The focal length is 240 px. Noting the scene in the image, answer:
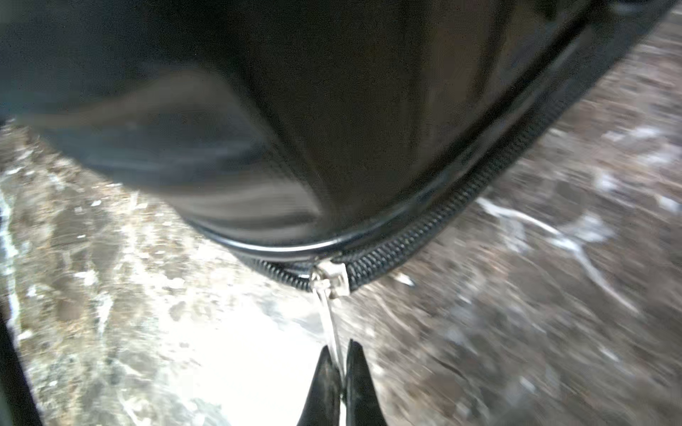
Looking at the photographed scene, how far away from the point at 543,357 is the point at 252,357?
0.604 feet

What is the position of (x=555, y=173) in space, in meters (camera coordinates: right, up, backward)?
(0.156, 0.029, -0.171)

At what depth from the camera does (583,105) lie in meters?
0.183

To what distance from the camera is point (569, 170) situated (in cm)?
16.9

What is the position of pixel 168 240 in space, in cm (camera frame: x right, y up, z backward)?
(-16.0, -2.1, -22.6)

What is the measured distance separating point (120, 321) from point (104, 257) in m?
0.070

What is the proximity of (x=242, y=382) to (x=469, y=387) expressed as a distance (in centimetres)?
14.7

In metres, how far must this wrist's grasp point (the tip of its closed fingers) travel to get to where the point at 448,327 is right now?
0.092

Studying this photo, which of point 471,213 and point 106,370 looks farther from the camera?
point 106,370

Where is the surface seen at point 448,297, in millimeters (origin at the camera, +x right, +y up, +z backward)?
(74, -50, -158)

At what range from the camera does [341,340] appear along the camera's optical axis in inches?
6.41

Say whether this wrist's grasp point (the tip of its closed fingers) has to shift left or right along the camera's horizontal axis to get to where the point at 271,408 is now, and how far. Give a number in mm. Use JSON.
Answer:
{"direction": "left", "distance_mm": 44}

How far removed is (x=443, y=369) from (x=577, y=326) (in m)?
0.080

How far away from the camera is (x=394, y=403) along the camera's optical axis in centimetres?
14.5

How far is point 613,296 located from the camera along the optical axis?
14.0cm

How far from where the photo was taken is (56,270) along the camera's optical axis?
24.5 centimetres

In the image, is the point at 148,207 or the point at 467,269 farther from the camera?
the point at 148,207

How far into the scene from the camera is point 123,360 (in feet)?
0.637

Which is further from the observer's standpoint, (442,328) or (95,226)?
(95,226)

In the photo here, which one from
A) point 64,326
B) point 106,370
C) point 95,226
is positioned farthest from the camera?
point 95,226

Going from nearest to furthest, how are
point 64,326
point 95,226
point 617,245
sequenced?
point 617,245
point 64,326
point 95,226

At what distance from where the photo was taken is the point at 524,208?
16.7 centimetres

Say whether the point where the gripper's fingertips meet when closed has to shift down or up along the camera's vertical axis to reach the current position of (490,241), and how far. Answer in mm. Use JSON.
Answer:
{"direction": "up", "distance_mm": 35}

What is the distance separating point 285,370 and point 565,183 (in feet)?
0.750

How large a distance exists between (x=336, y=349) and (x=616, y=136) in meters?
0.237

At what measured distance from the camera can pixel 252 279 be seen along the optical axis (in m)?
0.193

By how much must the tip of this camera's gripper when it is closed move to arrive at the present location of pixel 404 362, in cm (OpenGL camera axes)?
(4.1, -3.5, -5.6)
